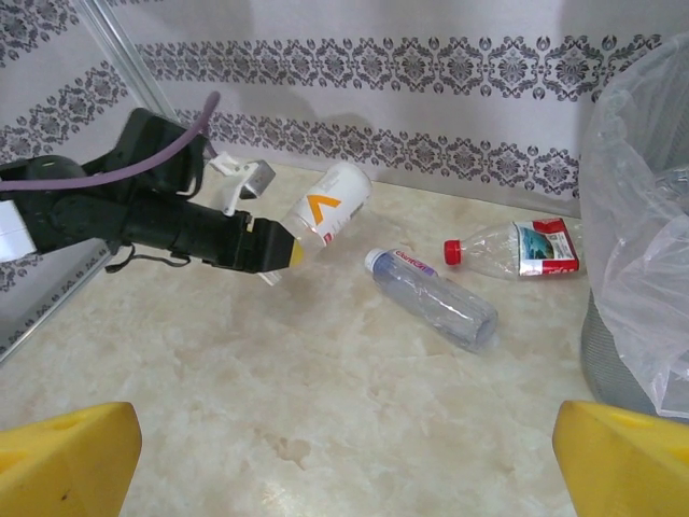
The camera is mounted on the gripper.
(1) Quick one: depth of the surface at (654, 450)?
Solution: About 6.8 cm from the camera.
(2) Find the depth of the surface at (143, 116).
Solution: Approximately 36.5 cm.
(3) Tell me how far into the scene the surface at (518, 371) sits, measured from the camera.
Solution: It's roughly 45.6 cm from the lens.
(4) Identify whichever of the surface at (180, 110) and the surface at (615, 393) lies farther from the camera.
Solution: Probably the surface at (180, 110).
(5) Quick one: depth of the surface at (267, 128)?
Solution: The camera is 76.0 cm from the surface at (267, 128).
